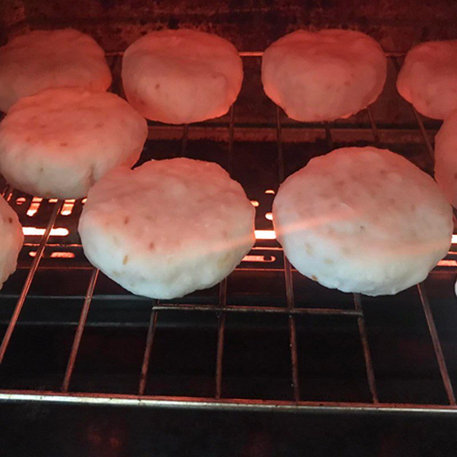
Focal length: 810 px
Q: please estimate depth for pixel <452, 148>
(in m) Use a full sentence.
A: Relative to the camera, pixel <452, 148> sits at a depth of 0.37 m.
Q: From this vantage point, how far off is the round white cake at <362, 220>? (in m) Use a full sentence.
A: From the lens, the round white cake at <362, 220> is about 0.33 m away.
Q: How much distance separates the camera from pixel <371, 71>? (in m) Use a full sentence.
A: The range from the camera to pixel <371, 71> is 0.40 m.
